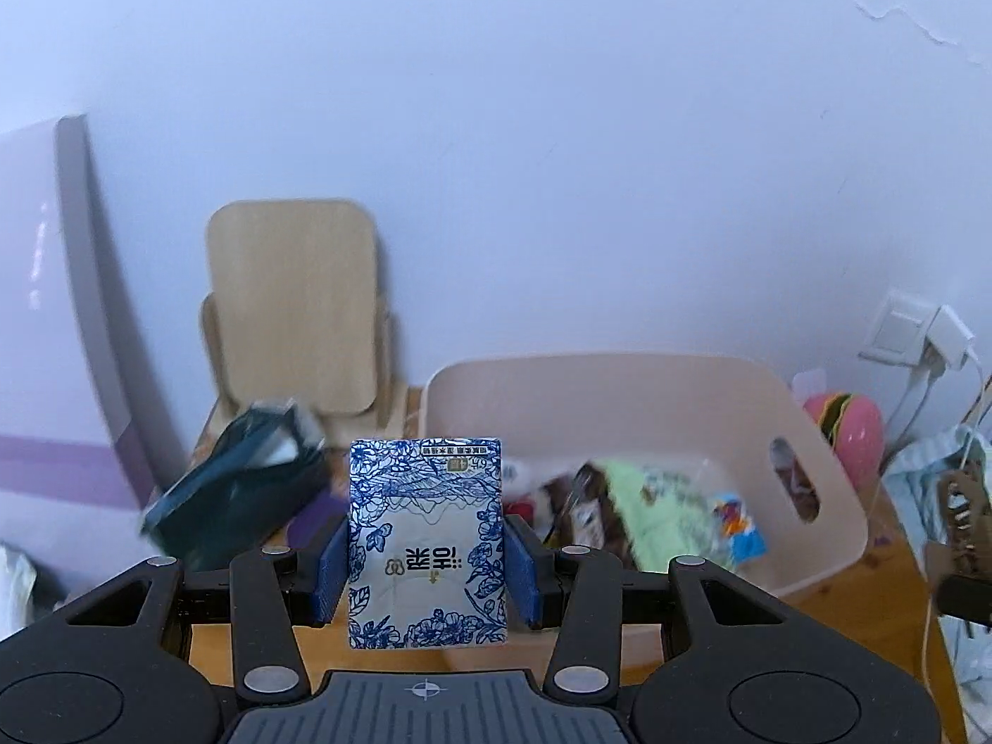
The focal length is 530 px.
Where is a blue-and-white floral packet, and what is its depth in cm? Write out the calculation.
Location: (427, 546)
Edge pixels: (424, 439), (428, 647)
Size in the image = sqrt((428 - 424)**2 + (647 - 439)**2) = 208 px
Real size ~ 5.2 cm
Distance = focal length * real size / size in the image = 530 * 5.2 / 208 = 13.2 cm
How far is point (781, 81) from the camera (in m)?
0.282
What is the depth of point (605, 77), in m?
0.307
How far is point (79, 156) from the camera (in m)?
0.316
